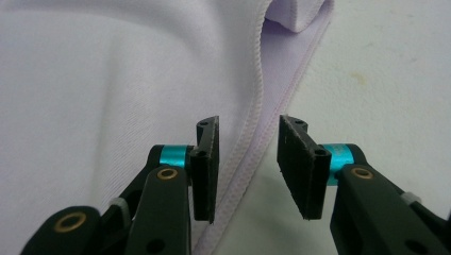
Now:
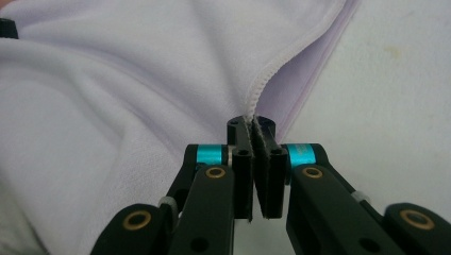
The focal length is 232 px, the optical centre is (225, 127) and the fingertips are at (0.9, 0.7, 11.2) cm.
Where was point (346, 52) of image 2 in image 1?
[316, 76]
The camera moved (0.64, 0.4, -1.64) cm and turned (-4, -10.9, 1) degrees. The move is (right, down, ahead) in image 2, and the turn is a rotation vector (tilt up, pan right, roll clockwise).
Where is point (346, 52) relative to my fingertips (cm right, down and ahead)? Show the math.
Match in image 1: (316, 76)
Lens distortion: small
With the camera's turn undone = (316, 76) rotated by (4, 10.9, -1) degrees = (373, 50)
Parallax in x = 373 - 346 = 27 px
Pixels from centre = 373 - 225 = 148 px
Depth = (focal length * move right - pixels from centre * move ahead) / parallax = (232 * 0.64 - 148 * (-1.64)) / 27 = (148.48 - (-242.72)) / 27 = 391.2 / 27 = 14.5 cm
Right of the camera = (x - centre x) * depth / focal length = (346 - 225) * 14.5 / 232 = 7.6 cm
Down from the camera = (y - centre y) * depth / focal length = (52 - 127) * 14.5 / 232 = -4.7 cm
Offset = (right, down, depth) - fingertips = (7.6, -4.7, 14.5) - (0.9, 0.7, 11.2) = (6.7, -5.4, 3.3) cm
Would closing now pinch that exact spot? no
